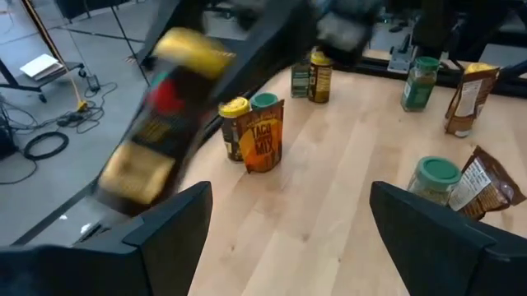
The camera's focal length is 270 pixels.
[request] If the image were spun a whole turn in its own plane, would the lid at (266, 99) lie to the right or left of the separate green-lidded jar at (436, 177)?
[reply] Left.
[request] Asked to hand over the right-hand one of the two as seen in the picture, which would you give, the yellow-lidded jar at (233, 109) or the separate green-lidded jar at (436, 177)?
[reply] The separate green-lidded jar.
[request] With two side-by-side cameras at this spot, which would have the smaller pixel offset between views: the separate green-lidded jar at (436, 177) or the lid at (266, 99)?
[reply] The lid.
[request] If the items were listed from top to bottom as they appear in the image, would the lid at (266, 99) come before the separate green-lidded jar at (436, 177)?
[reply] Yes.
